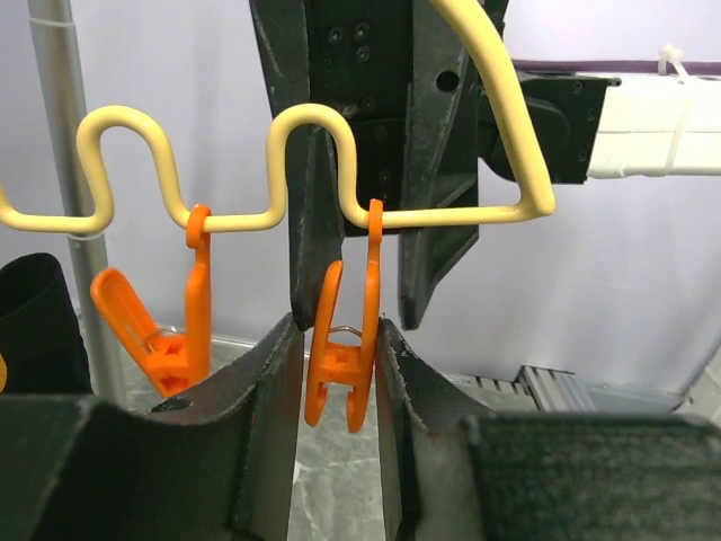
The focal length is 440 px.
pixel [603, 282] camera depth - 65.0 cm.
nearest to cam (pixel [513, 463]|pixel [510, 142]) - Pixel [513, 463].
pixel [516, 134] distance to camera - 10.8 cm.
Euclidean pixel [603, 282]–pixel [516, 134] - 63.3 cm.
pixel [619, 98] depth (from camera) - 23.0 cm.
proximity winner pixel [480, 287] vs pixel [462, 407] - Pixel [462, 407].
